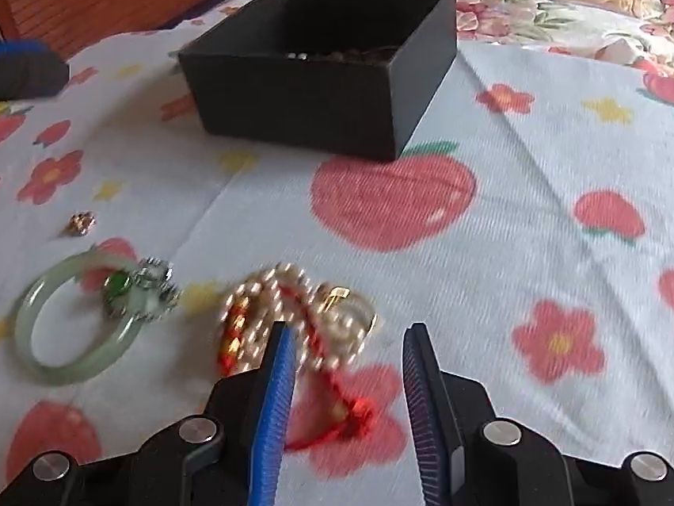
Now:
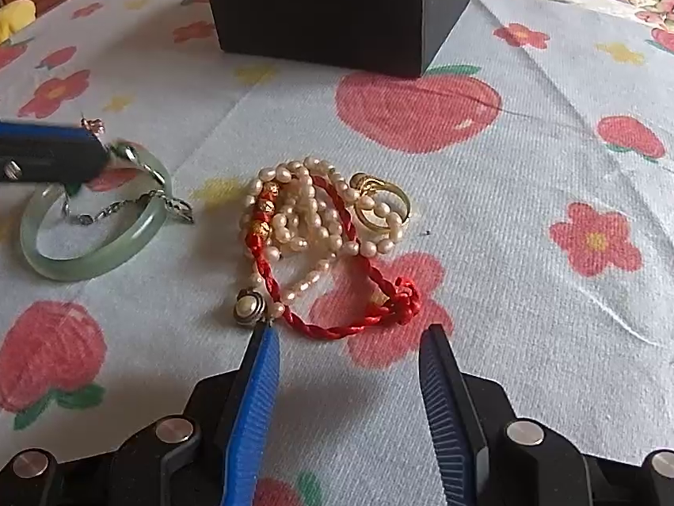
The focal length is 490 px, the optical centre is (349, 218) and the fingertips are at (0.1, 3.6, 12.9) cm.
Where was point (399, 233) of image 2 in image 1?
[361, 344]
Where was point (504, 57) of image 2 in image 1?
[484, 129]
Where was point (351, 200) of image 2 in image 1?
[316, 312]
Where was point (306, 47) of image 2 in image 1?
[284, 133]
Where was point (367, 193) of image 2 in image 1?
[331, 306]
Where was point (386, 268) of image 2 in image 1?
[348, 381]
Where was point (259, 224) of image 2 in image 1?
[230, 341]
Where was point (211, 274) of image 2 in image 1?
[190, 382]
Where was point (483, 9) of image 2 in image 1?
[467, 68]
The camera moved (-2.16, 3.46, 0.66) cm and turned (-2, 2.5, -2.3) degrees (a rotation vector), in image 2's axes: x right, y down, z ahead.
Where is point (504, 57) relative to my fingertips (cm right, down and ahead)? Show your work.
Match in image 1: (484, 129)
Lens distortion: too large to triangulate
Depth by eye ≈ 25.6 cm
Right of the camera ≈ 8.8 cm
Down from the camera ≈ -9.1 cm
From the fingertips = (right, down, depth) - fingertips = (8.8, -9.1, 25.6) - (0.1, 3.6, 12.9) = (8.7, -12.7, 12.7) cm
Is that point where the fingertips would close? no
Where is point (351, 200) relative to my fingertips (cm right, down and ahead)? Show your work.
Match in image 1: (316, 312)
Lens distortion: small
Corrected for the turn = (316, 312) rotated by (2, -2.5, 2.3) degrees = (291, 293)
Parallax in y = 293 - 200 = 93 px
Pixels from centre = 293 - 218 = 75 px
Depth = (focal length × move down - pixels from centre × move ahead) / parallax = (490 × 3.46 - 75 × 0.66) / 93 = (1695.4 - 49.5) / 93 = 1645.9 / 93 = 17.7 cm
Right of the camera = (x - centre x) × depth / focal length = (351 - 349) × 17.7 / 490 = 0.1 cm
Down from the camera = (y - centre y) × depth / focal length = (200 - 218) × 17.7 / 490 = -0.7 cm
From the fingertips = (right, down, depth) - fingertips = (0.1, -0.7, 17.7) - (0.1, 3.6, 12.9) = (0.0, -4.3, 4.8) cm
Is that point where the fingertips would close? no
